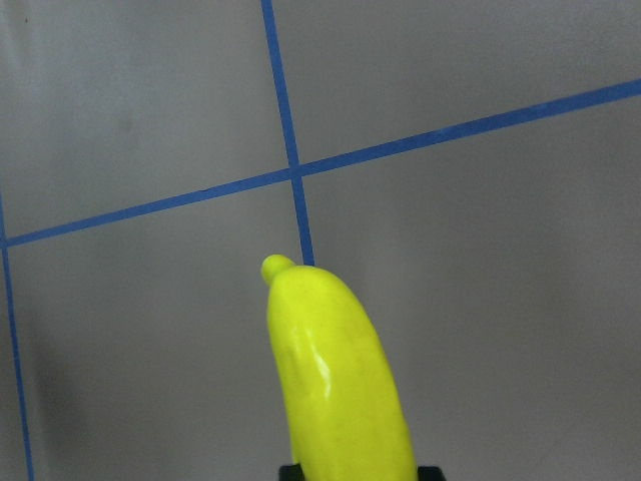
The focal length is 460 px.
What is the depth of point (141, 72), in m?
0.461
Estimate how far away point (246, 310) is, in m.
0.417
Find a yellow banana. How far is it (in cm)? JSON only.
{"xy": [348, 426], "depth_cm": 14.0}
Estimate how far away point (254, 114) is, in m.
0.409
